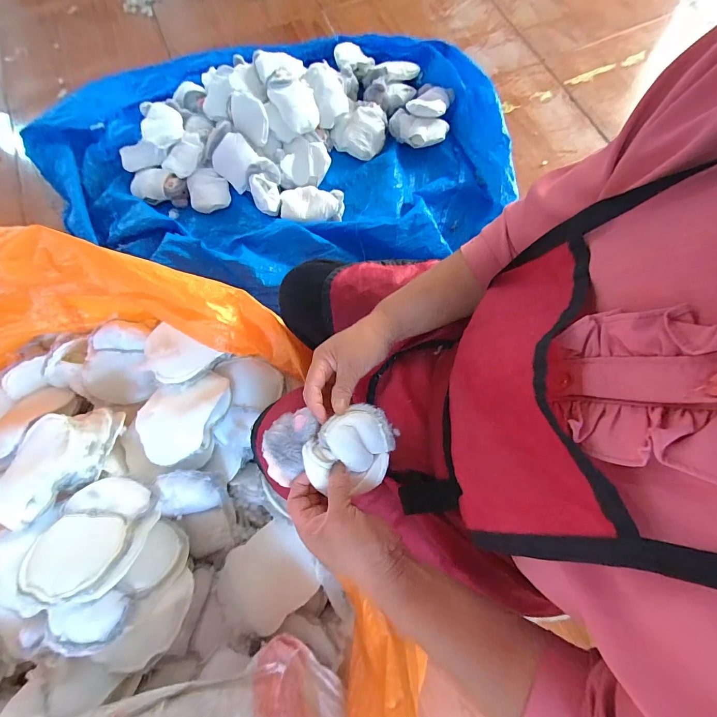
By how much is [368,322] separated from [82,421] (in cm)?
53.3

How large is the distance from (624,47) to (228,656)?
2013 millimetres

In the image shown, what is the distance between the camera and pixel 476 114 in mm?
1044

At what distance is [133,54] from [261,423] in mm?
1646

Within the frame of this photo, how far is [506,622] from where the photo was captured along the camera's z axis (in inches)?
11.66

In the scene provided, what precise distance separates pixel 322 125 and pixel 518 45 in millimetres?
802

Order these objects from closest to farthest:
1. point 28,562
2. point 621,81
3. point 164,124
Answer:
point 28,562 < point 164,124 < point 621,81

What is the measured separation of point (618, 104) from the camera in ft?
3.727

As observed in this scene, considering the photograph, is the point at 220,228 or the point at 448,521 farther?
the point at 220,228

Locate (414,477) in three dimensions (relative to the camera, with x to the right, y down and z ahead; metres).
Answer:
(0.069, 0.146, 0.425)

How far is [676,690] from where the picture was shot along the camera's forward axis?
161 mm

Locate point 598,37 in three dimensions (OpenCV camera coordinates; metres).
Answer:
(0.843, -1.126, 1.208)

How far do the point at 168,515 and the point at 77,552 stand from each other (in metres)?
0.125

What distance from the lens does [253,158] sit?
976 millimetres

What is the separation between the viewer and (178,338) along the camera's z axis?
0.633m

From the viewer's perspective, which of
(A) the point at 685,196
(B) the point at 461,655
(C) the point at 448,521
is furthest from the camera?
(C) the point at 448,521

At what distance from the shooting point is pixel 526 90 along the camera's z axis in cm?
117.3

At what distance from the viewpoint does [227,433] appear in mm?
631

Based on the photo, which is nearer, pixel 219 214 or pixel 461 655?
pixel 461 655

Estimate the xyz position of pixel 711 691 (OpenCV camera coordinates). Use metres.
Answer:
(0.153, 0.144, 0.149)

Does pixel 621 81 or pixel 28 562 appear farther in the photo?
pixel 621 81

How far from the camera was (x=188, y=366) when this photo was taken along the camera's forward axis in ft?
2.069

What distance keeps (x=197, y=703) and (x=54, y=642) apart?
201mm
